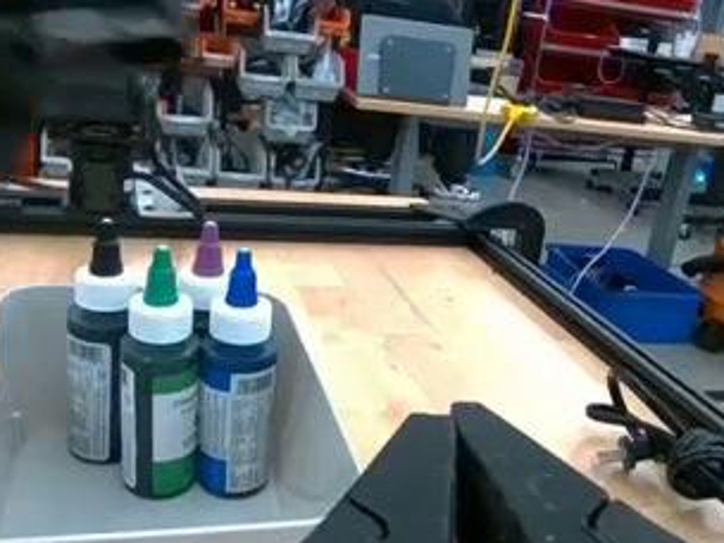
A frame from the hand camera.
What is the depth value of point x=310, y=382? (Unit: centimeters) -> That's 34.4 centimeters.
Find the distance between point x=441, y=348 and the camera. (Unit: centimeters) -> 56.1 centimeters, roughly.
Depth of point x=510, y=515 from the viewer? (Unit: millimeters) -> 71 millimeters from the camera.
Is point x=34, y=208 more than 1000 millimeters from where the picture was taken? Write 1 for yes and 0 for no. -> 0
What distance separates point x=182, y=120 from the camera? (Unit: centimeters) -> Estimated at 221.4 centimeters.
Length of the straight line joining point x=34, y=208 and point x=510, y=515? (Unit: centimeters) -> Just about 68.0 centimeters.
